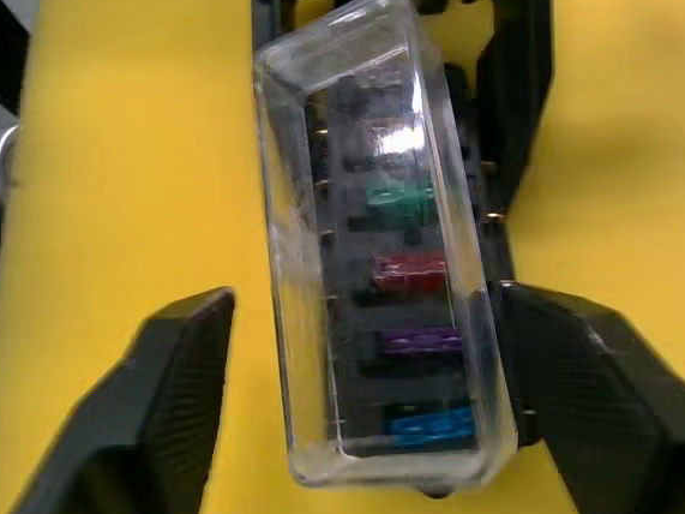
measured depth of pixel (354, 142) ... 0.12 m
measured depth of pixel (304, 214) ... 0.12 m
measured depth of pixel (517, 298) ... 0.10 m
